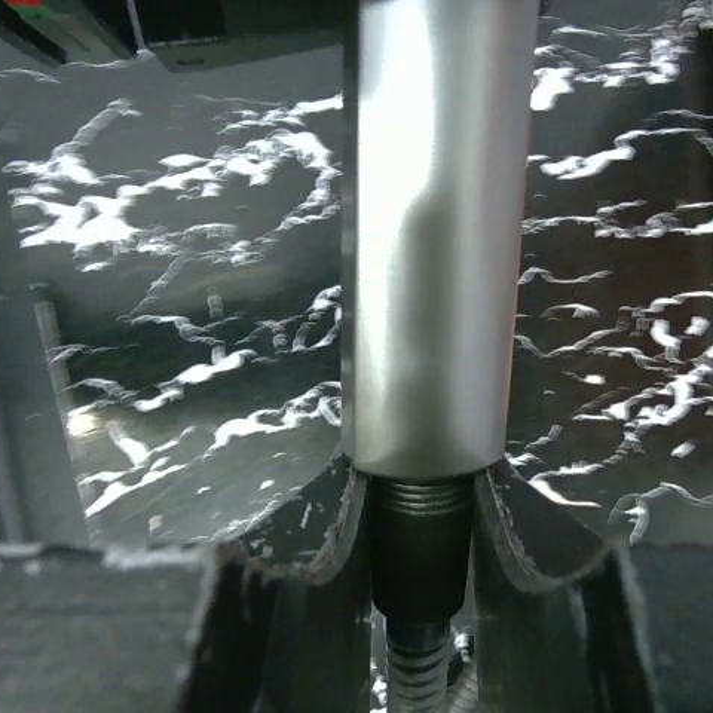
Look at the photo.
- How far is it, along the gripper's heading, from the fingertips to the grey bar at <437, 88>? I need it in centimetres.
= 1
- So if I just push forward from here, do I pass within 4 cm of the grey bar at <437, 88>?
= no
